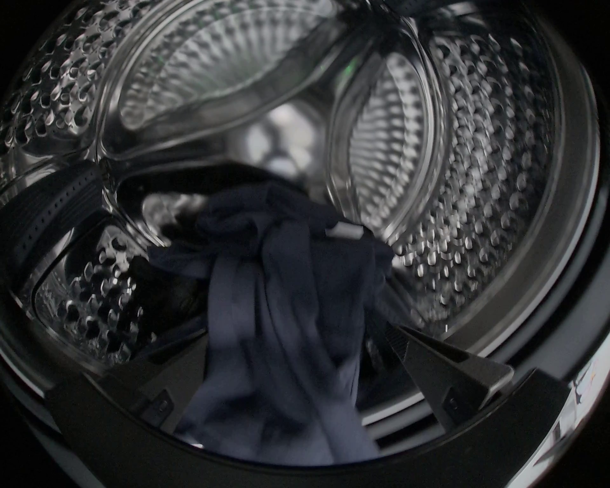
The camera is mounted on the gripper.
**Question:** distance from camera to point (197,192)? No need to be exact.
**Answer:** 17 centimetres.

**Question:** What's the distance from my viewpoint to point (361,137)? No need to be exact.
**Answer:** 16 centimetres.

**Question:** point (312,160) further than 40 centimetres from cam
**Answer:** No.

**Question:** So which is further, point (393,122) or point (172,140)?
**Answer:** Point (393,122).

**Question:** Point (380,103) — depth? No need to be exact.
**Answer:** 15 centimetres.

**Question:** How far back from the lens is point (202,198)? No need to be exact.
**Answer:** 17 centimetres.

